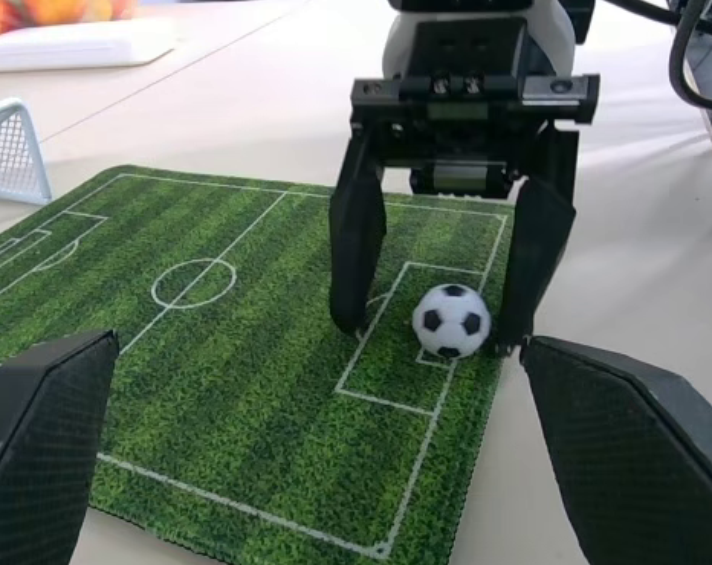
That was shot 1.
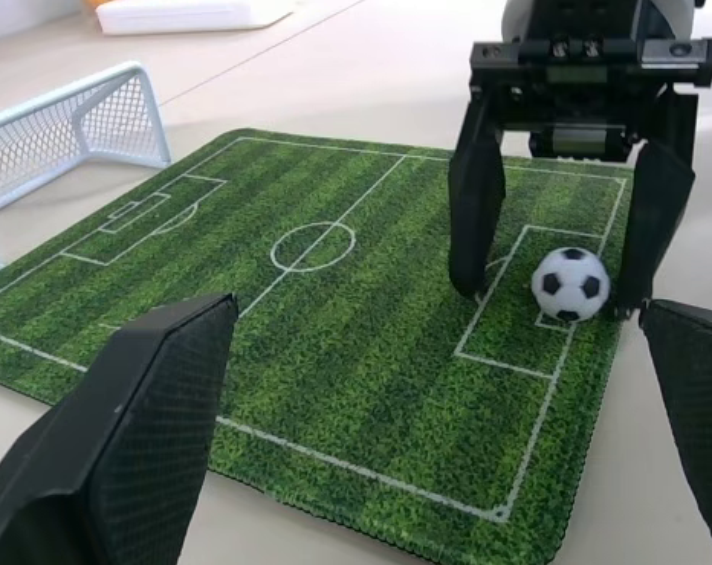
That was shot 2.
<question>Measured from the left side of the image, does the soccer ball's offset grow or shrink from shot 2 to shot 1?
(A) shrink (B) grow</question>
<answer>A</answer>
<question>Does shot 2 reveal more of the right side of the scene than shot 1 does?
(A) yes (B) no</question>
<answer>B</answer>
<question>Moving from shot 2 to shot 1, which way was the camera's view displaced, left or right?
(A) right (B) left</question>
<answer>A</answer>
